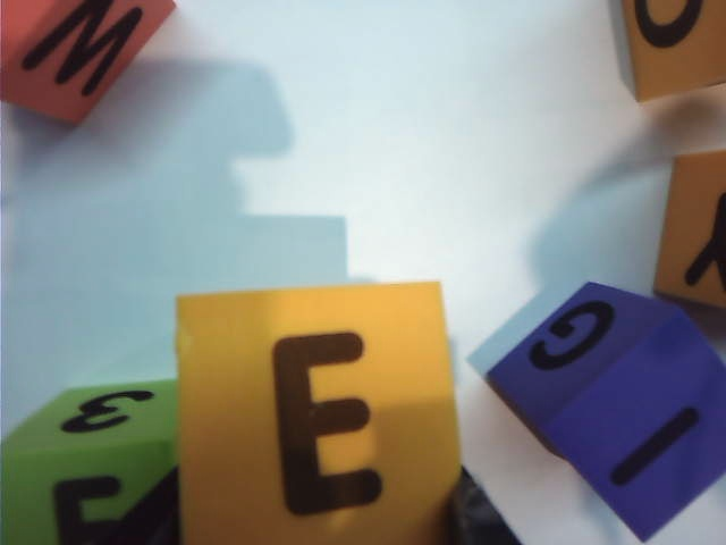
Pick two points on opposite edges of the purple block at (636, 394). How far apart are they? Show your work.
Actual span ≈ 5.1 cm
Opposite edges: (566, 458), (702, 336)
Span in the image = √((702 − 566)² + (458 − 336)²) = 183 px
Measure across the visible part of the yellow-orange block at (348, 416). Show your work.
Actual span ≈ 4.8 cm
Opposite edges: (180, 423), (454, 412)
Span in the image = √((454 − 180)² + (423 − 412)²) = 274 px
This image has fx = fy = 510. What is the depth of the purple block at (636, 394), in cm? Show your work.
Distance from the camera = focal length × actual span / span in the image = 510 × 5.1 / 183 = 14.2 cm
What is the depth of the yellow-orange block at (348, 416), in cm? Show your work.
Distance from the camera = focal length × actual span / span in the image = 510 × 4.8 / 274 = 8.9 cm
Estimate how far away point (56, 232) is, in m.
0.171
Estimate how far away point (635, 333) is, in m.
0.147
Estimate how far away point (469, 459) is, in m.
0.196
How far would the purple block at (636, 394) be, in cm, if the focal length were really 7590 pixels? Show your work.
Distance from the camera = focal length × actual span / span in the image = 7590 × 5.1 / 183 = 211.5 cm
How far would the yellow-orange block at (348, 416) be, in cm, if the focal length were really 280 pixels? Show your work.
Distance from the camera = focal length × actual span / span in the image = 280 × 4.8 / 274 = 4.9 cm
